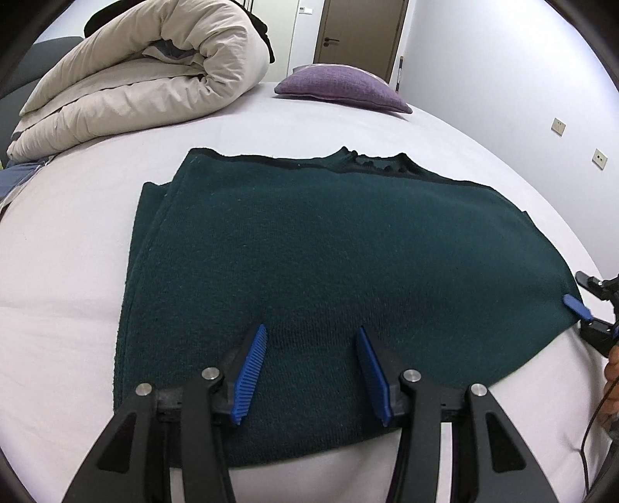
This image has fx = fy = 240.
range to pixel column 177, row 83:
0.33 metres.
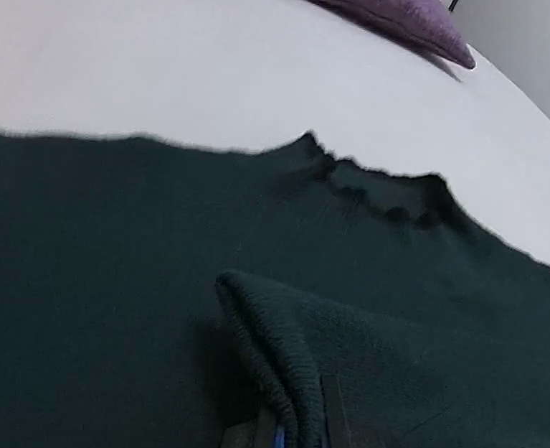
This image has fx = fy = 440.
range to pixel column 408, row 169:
0.31 metres.
